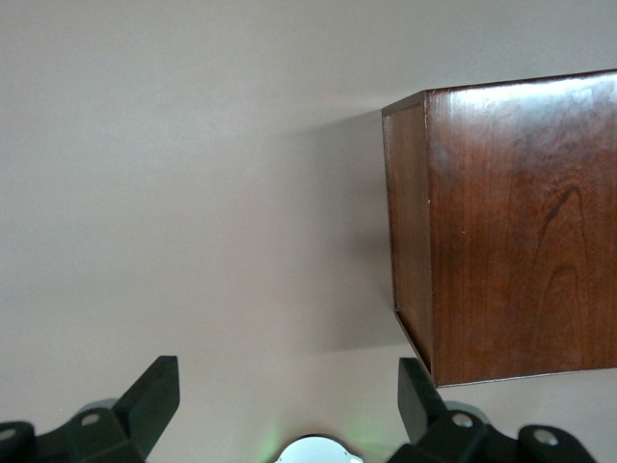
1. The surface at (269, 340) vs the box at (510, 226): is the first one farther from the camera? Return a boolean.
true
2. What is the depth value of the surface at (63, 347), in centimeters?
66.3 centimeters
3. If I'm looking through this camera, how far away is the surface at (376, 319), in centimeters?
66.2 centimeters
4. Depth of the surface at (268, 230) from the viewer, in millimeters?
621 millimeters
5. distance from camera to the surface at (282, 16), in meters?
0.545 meters
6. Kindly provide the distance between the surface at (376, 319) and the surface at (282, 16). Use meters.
0.510 meters
